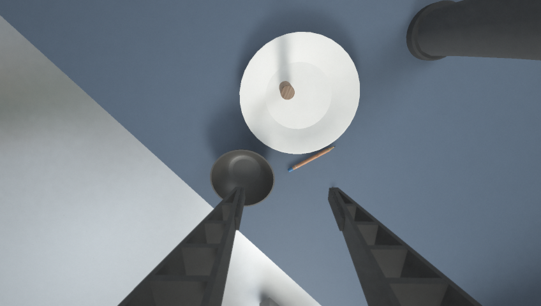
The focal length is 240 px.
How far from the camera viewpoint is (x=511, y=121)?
1.549 feet

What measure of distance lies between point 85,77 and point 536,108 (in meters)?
0.865

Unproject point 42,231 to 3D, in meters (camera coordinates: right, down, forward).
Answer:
(-1.428, 0.489, 1.483)

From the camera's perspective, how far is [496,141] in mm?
489

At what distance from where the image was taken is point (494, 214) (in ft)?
1.832

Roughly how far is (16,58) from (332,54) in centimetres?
148.1

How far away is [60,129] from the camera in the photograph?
4.034 ft

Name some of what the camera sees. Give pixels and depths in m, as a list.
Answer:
- plate [314,97]: 0.449 m
- pen [310,159]: 0.494 m
- bowl [243,175]: 0.513 m
- cylinder [286,90]: 0.376 m

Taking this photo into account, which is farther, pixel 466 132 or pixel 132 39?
pixel 466 132

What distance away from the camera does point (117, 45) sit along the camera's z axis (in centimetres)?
41.8

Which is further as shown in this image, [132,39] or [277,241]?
[277,241]

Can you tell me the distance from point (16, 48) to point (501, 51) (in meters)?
1.677

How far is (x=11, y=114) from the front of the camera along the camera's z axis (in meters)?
1.200

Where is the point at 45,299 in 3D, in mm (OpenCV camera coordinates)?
(-1635, 1069, 1722)

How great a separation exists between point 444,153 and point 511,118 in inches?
5.34

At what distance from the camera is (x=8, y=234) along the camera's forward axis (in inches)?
58.73

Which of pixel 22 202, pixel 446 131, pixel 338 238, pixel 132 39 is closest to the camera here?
pixel 132 39

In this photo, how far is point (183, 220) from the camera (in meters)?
1.455
